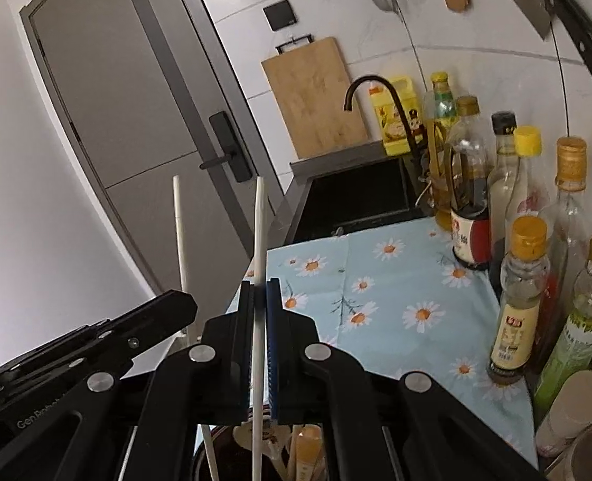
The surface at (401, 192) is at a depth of 80.0 centimeters.
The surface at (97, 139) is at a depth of 123.2 centimeters.
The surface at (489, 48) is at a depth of 33.4 centimeters.
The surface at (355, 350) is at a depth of 42.9 centimeters.
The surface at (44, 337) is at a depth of 103.9 centimeters.
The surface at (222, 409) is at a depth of 6.8 centimeters.
